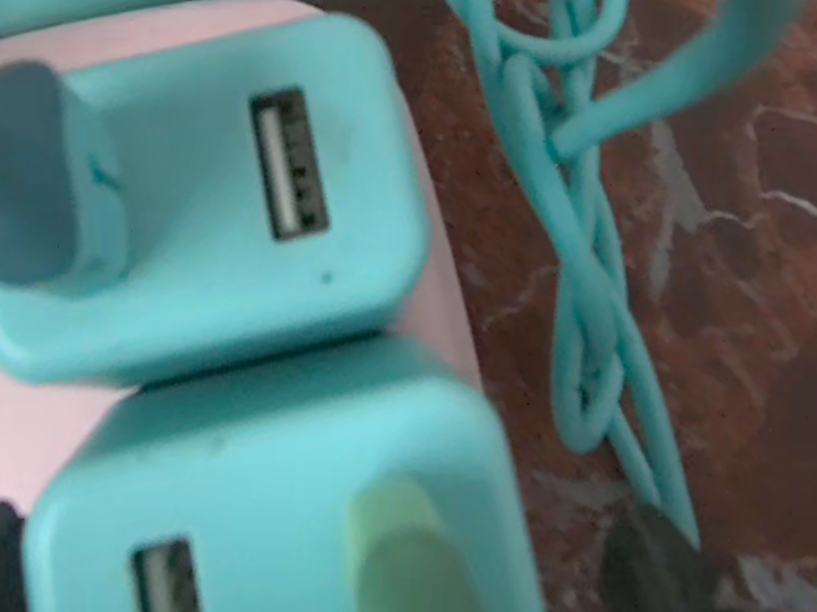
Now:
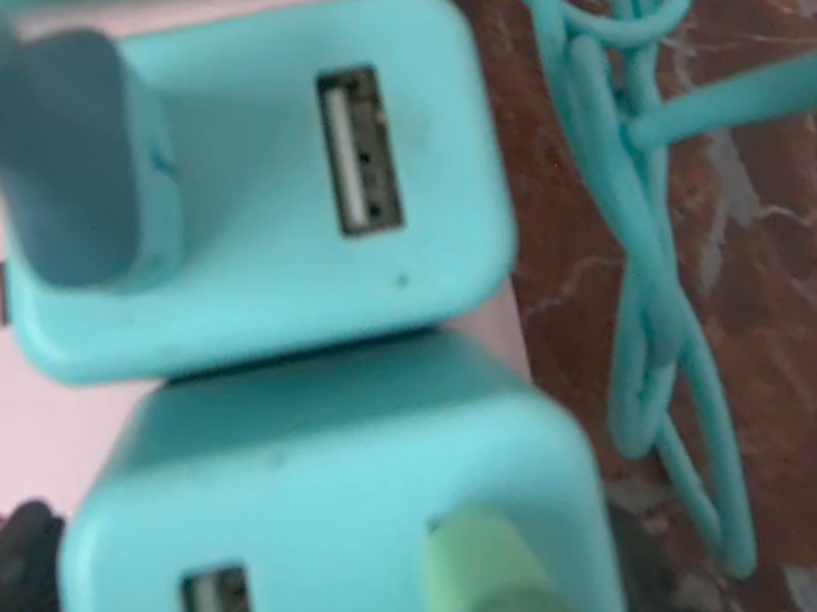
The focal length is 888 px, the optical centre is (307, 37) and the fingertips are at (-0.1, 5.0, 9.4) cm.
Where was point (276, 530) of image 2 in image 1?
[218, 507]
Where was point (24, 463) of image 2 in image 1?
[4, 475]
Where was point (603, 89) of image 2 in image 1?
[532, 104]
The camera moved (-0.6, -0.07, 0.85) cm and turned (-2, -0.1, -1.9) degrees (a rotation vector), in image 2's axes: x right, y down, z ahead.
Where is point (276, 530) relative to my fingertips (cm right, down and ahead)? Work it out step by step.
Match in image 1: (218, 507)
Lens distortion: small
Without the rotation = (218, 507) rotated by (2, 0.1, 1.9) degrees = (206, 465)
Shift in x = 206 - 276 = -70 px
Pixels from centre = 206 - 307 = -101 px
Depth = (focal length * move right - pixels from centre * move ahead) / shift = (888 * (-0.6) - (-101) * 0.85) / (-70) = (-532.8 - (-85.85)) / (-70) = -446.95 / (-70) = 6.4 cm
Right of the camera: about -0.2 cm
Down from the camera: about 3.3 cm
Offset = (right, down, depth) - fingertips = (-0.2, 3.3, 6.4) - (-0.1, 5.0, 9.4) = (-0.1, -1.7, -3.0) cm
Between the fingers? no
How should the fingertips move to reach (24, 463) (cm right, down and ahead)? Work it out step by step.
Match in image 1: (4, 475)
Lens distortion: small
Without the rotation = (4, 475) rotated by (2, 0.1, 1.9) degrees = (-3, 427)
Shift in y = 427 - 463 = -36 px
Pixels from centre = 427 - 37 = 390 px
Depth = (focal length * move down - pixels from centre * move ahead) / shift = (888 * (-0.07) - 390 * 0.85) / (-36) = (-62.16 - 331.5) / (-36) = -393.66 / (-36) = 10.9 cm
Right of the camera: about -3.5 cm
Down from the camera: about 4.9 cm
Offset = (right, down, depth) - fingertips = (-3.5, 4.9, 10.9) - (-0.1, 5.0, 9.4) = (-3.4, -0.1, 1.5) cm
Between the fingers? maybe
